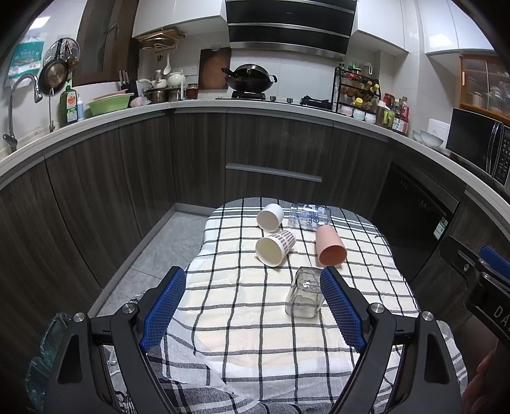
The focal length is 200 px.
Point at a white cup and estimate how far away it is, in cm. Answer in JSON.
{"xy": [270, 217], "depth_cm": 54.4}
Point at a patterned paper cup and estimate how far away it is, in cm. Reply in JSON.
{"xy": [274, 247], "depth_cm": 42.8}
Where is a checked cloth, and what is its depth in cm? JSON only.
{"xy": [242, 305], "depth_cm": 35.7}
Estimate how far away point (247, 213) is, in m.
0.638
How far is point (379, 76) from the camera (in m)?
0.991
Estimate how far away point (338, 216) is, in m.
0.669
